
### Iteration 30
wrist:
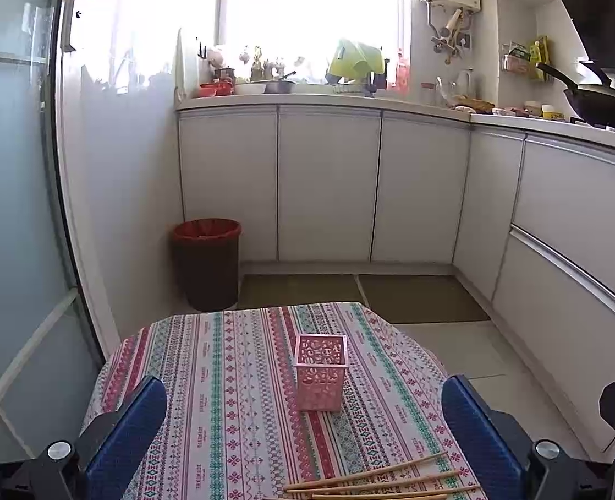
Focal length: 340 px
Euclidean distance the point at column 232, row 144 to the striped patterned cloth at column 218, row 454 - 112.8 cm
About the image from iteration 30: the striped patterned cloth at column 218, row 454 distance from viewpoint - 39.9 cm
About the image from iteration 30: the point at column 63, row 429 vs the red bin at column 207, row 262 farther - The red bin at column 207, row 262

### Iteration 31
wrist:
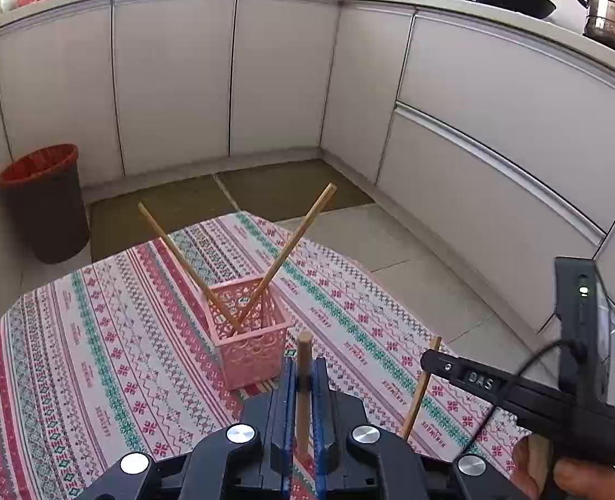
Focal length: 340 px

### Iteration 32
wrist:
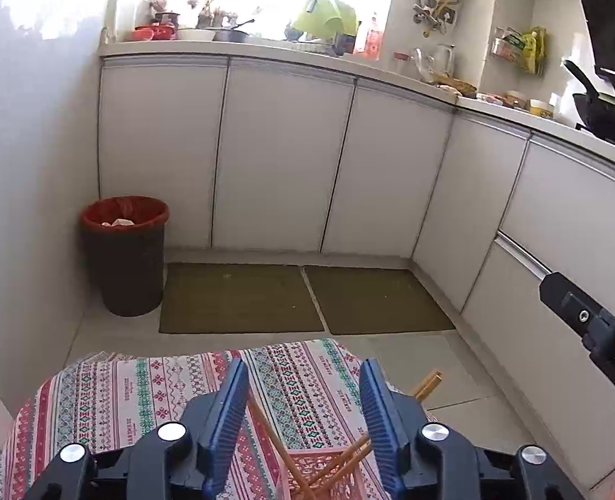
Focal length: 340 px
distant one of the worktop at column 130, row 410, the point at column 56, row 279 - The point at column 56, row 279
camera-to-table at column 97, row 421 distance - 34.8 cm
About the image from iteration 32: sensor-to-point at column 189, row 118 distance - 93.9 cm
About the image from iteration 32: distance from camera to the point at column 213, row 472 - 6.4 cm
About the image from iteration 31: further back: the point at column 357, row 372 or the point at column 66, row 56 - The point at column 66, row 56
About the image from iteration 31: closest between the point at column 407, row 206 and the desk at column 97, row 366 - The desk at column 97, row 366
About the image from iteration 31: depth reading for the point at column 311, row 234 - 105.5 cm
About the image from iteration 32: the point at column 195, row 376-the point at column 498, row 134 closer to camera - The point at column 195, row 376
